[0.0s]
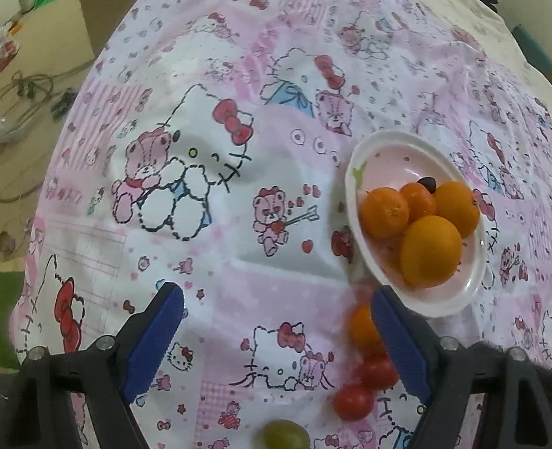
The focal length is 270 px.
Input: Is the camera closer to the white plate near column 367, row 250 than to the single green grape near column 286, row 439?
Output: no
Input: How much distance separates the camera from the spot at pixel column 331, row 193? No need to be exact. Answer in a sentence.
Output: It's roughly 0.22m from the lens.
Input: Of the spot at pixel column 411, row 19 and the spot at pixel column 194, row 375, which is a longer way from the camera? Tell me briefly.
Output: the spot at pixel column 411, row 19
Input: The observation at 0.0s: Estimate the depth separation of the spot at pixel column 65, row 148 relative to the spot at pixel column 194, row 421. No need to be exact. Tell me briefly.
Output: Roughly 0.07m.
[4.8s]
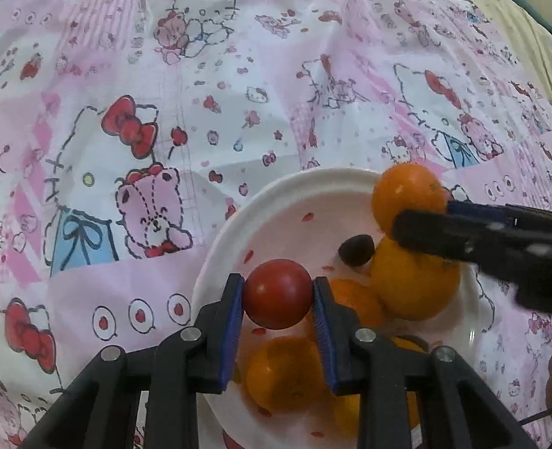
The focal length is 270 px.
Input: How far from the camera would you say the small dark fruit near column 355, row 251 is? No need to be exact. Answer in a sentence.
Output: The small dark fruit near column 355, row 251 sits about 0.16m away.
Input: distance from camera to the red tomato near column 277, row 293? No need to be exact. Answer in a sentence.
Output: I'd estimate 0.11m.
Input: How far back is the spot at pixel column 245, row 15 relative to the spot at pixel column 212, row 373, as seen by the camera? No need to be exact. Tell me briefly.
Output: About 0.16m further away.
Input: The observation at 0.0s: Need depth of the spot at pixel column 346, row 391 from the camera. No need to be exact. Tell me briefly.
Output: Maybe 0.17m.
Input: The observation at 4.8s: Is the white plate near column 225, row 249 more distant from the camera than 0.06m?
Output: yes
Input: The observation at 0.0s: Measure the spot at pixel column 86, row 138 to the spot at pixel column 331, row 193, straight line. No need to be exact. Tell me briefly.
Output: Straight line: 0.25m.
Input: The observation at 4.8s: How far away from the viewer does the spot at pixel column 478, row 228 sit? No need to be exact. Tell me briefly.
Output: 0.08m, roughly.
